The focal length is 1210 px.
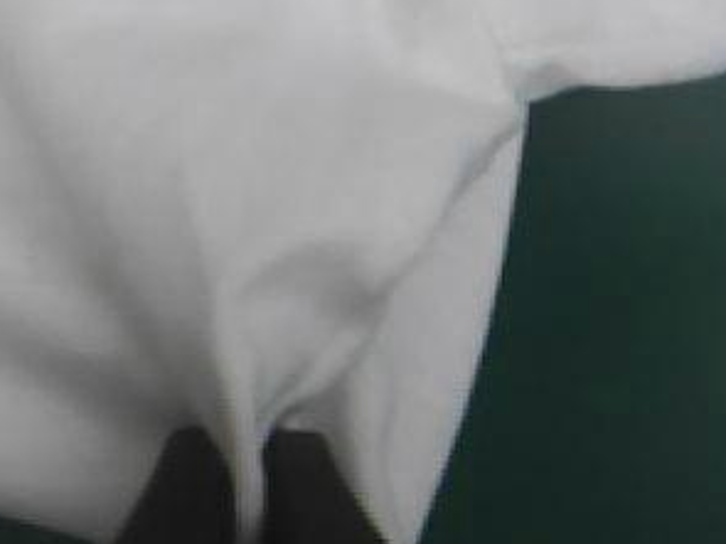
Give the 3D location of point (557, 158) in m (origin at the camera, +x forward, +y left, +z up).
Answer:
(0.162, -0.025, 0.015)

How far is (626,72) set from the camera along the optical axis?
15.1cm

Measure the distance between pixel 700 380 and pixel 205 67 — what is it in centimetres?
7.9

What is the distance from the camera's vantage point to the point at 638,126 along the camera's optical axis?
0.161 metres

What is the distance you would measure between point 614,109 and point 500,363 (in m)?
0.037

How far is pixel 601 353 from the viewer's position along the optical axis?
168 millimetres

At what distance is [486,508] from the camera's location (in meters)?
0.175

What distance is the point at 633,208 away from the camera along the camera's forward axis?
163mm

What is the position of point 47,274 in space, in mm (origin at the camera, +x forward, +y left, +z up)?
(140, 37, 0)

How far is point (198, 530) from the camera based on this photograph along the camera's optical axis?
0.318 feet

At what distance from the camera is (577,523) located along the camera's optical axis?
6.89 inches

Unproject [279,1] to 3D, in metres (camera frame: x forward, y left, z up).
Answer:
(0.139, 0.010, 0.031)

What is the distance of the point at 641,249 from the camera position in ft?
0.540

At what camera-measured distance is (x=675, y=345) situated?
0.550ft

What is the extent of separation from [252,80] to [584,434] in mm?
70

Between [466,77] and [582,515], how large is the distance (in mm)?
67
